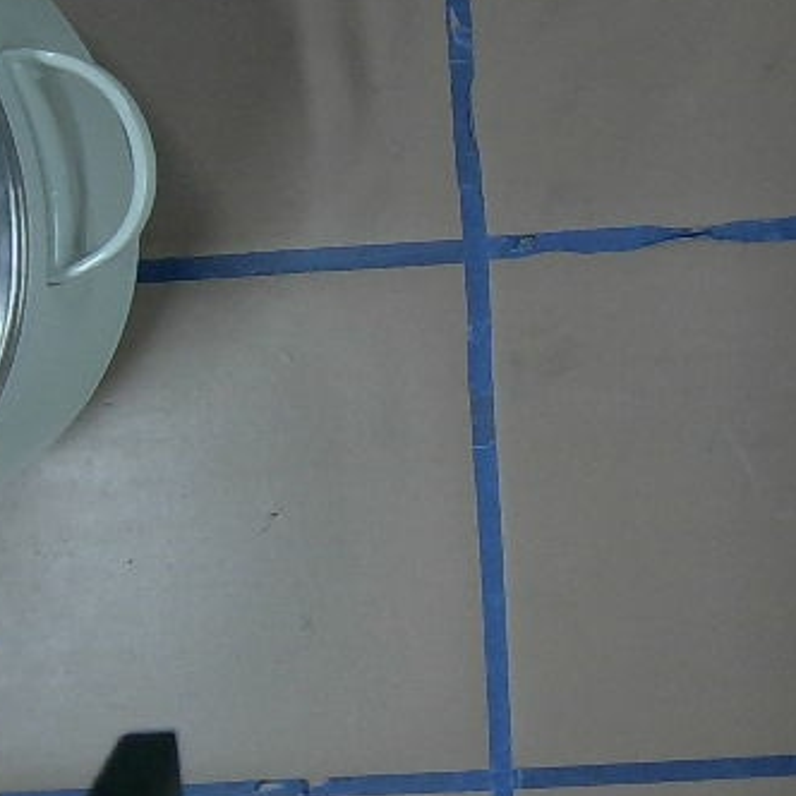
the pot near [75, 372] depth from viewpoint	40.4 cm.
sideways offset of the pot near [75, 372] from fingertips	14.1 cm to the left.
Cam-frame fingertip up/down to face the pot near [75, 372]	Up.
